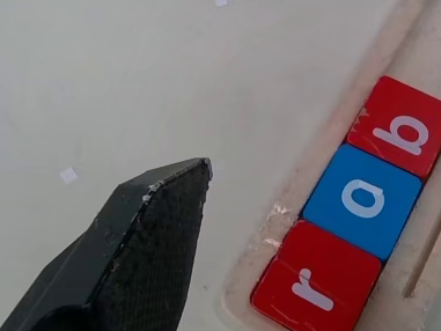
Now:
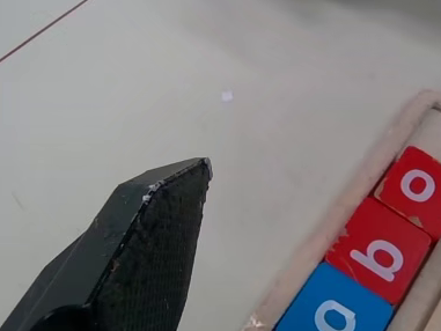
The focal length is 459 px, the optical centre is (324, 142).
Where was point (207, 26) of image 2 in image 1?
out of view
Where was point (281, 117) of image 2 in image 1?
[282, 5]
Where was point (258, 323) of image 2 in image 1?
[283, 209]
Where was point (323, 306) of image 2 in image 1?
[349, 185]
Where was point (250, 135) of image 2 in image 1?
[251, 27]
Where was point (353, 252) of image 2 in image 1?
[376, 130]
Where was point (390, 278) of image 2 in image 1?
[417, 151]
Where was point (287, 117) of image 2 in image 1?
[288, 5]
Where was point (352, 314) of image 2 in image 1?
[380, 190]
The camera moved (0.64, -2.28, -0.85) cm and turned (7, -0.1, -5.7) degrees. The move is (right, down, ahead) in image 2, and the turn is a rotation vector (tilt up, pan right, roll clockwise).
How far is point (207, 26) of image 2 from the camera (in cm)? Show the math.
Match in image 1: out of view, so can't triangulate
Depth ≈ 22.0 cm
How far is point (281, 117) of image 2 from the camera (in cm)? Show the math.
Match in image 1: (282, 5)
Lens distortion: small
With the camera's turn undone = (282, 5) rotated by (-7, 0.1, 5.7) degrees = (295, 61)
Disparity in y = 61 - 117 = -56 px
Pixels from centre = 61 - 142 = -81 px
Depth = (focal length × move down - pixels from centre × move ahead) / disparity = (459 × (-2.28) - (-81) × (-0.85)) / (-56) = (-1046.52 - 68.85) / (-56) = -1115.37 / (-56) = 19.9 cm
